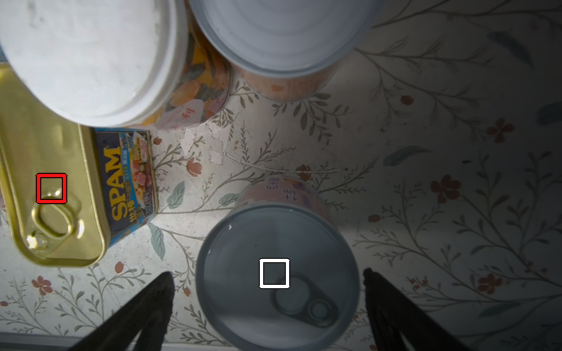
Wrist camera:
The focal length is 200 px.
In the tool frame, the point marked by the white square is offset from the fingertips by 0.2 cm right, 1.8 cm up and 0.9 cm back.
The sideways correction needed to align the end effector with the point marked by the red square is 11.7 cm left.
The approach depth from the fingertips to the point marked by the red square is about 3.0 cm.
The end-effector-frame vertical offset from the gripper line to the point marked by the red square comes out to 3.2 cm up.
